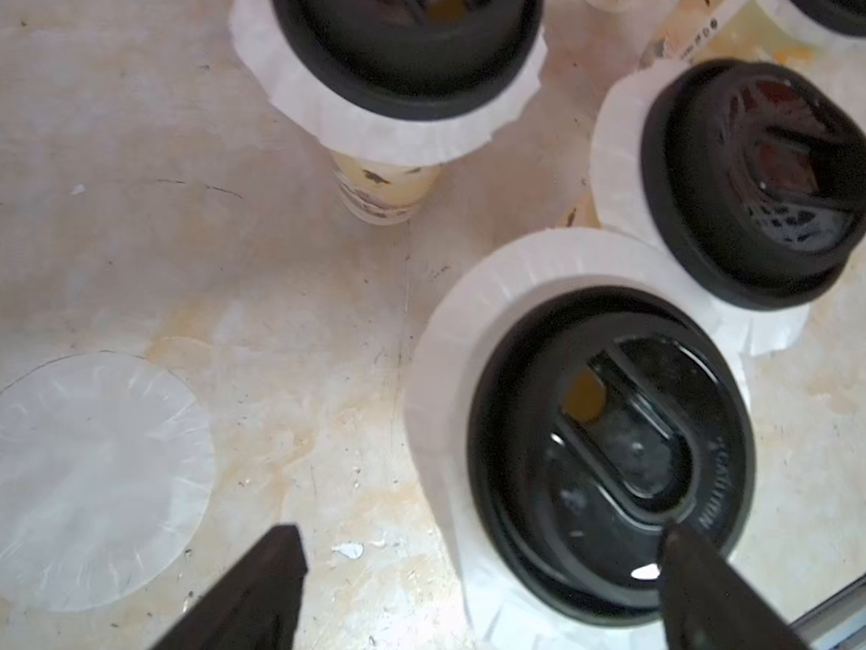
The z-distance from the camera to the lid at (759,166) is 16.1 cm.
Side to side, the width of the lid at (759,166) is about 7.9 cm.
